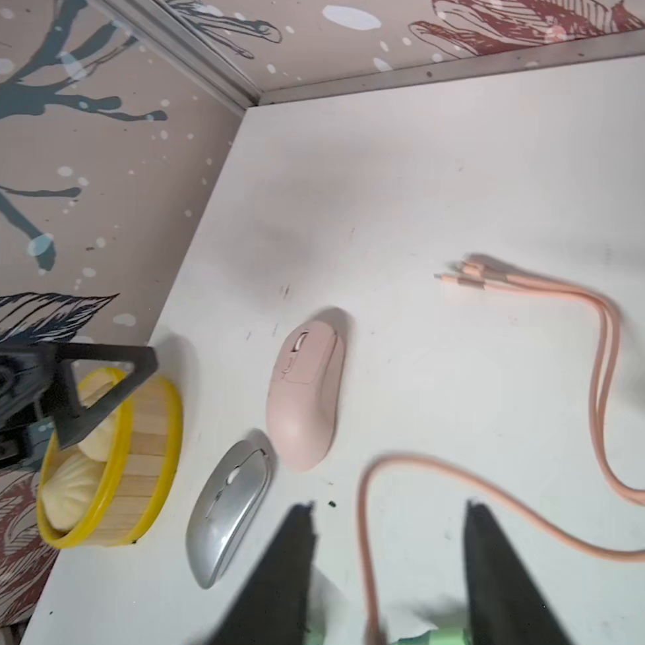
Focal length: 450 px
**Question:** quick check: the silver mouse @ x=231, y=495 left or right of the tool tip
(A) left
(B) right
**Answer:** (A) left

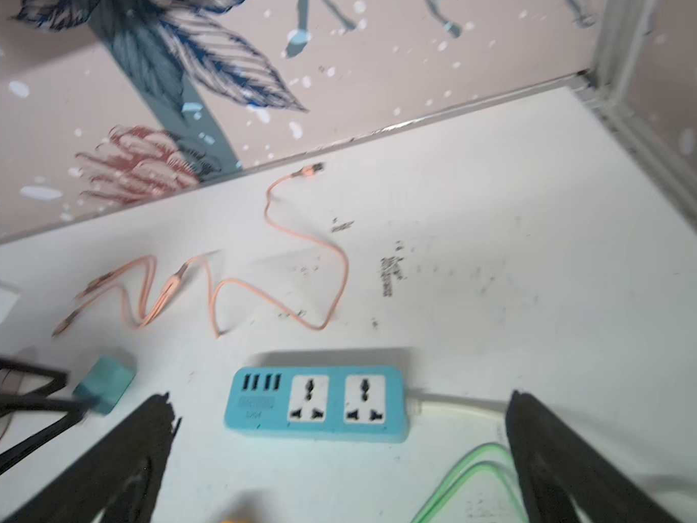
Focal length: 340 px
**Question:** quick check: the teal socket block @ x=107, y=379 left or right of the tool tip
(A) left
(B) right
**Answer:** (A) left

